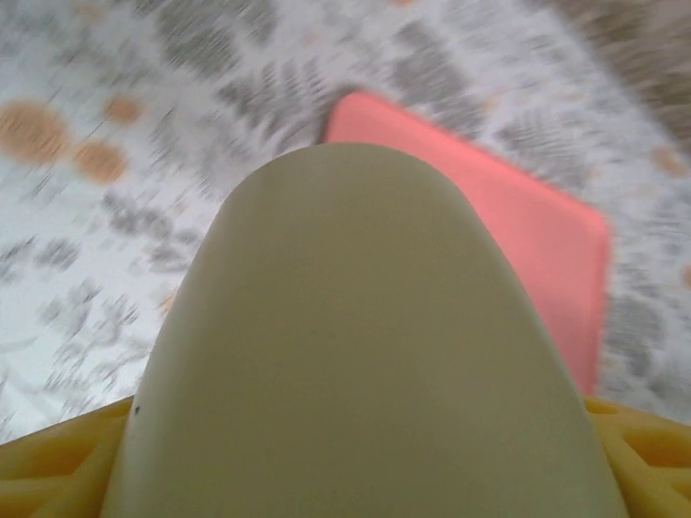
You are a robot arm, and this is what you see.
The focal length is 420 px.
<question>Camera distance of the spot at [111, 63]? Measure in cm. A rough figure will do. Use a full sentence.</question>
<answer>In camera coordinates, the spot at [111, 63] has a depth of 28 cm.</answer>
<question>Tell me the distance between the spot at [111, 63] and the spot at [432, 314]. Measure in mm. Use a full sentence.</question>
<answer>The estimated distance from the spot at [432, 314] to the spot at [111, 63] is 310 mm.</answer>
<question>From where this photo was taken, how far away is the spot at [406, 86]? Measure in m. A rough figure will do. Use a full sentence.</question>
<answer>The estimated depth of the spot at [406, 86] from the camera is 0.39 m.</answer>
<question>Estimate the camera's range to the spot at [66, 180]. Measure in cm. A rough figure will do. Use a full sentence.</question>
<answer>From where the picture was taken, the spot at [66, 180] is about 26 cm away.</answer>
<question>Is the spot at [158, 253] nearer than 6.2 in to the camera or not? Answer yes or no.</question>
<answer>No</answer>
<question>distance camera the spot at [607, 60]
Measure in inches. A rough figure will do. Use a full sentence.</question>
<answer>Relative to the camera, the spot at [607, 60] sits at a depth of 23 in.</answer>
